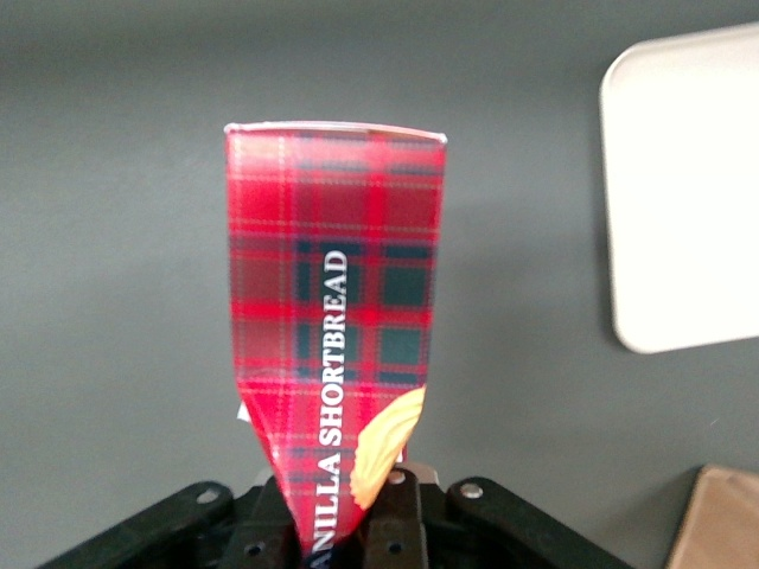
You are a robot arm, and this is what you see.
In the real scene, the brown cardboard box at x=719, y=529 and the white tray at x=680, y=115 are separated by 15.1 in, point to point.
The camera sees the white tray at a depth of 15.4 in.
